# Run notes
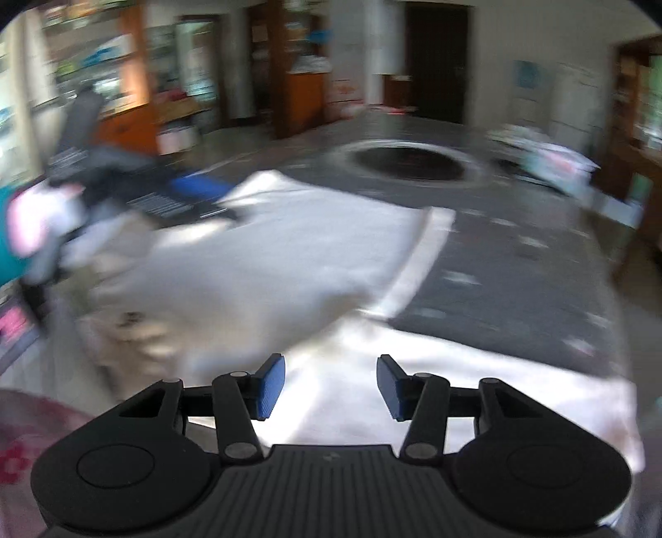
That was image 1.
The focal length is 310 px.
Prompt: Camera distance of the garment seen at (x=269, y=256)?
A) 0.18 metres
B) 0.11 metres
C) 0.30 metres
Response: C

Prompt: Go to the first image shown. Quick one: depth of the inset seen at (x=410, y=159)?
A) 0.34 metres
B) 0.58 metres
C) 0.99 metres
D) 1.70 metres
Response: B

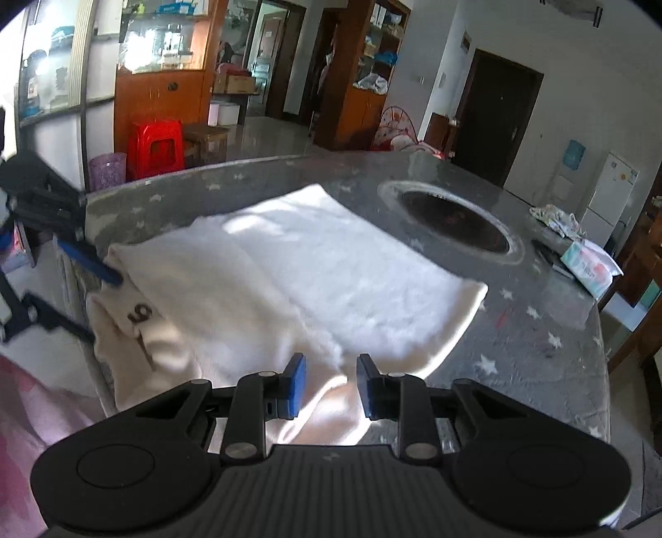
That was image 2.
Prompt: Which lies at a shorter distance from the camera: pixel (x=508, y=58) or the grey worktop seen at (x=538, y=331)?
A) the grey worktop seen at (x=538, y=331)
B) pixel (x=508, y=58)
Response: A

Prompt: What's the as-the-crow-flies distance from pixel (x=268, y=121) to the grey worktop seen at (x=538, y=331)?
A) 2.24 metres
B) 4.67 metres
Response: B

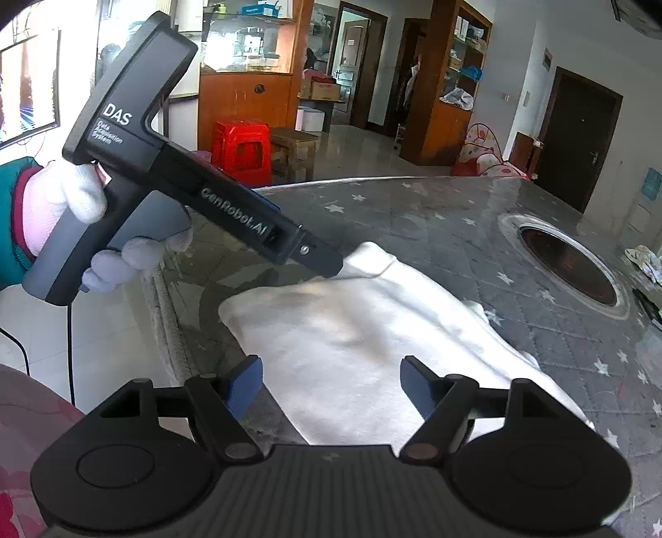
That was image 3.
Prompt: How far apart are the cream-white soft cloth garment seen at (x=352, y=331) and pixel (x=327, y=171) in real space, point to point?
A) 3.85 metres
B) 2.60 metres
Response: B

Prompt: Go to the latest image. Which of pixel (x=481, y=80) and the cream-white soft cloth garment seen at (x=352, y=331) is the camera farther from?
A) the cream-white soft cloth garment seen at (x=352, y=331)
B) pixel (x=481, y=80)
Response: B

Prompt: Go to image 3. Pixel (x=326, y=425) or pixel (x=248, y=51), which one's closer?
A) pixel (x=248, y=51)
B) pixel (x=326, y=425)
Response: B

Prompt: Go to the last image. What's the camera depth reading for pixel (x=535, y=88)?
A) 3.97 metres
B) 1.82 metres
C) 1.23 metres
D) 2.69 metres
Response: D

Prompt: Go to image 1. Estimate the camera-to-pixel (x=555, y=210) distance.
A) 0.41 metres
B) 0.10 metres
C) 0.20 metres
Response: A

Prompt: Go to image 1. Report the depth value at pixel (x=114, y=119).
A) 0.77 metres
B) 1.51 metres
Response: B

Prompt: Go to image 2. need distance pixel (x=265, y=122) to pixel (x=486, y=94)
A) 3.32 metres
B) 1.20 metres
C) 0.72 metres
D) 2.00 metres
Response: A

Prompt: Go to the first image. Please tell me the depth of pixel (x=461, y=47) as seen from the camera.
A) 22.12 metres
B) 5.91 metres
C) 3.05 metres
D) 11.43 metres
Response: C

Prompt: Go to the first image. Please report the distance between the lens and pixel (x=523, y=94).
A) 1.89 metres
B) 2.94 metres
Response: B

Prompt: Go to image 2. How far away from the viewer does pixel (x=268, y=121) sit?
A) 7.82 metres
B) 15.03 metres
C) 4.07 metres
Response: C

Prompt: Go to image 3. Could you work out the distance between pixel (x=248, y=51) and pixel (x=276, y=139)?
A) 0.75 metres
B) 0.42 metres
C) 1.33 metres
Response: A

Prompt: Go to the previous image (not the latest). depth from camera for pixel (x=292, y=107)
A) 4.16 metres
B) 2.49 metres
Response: A

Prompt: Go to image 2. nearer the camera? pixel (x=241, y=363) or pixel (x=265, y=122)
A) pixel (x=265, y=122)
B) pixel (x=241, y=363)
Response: B

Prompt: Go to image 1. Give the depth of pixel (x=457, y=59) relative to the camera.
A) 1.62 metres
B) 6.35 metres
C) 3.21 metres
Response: C

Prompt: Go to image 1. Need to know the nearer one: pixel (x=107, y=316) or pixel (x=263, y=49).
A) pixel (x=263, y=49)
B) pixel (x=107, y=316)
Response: B

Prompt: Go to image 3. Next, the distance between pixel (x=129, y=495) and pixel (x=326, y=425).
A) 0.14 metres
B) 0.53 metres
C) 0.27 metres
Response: A

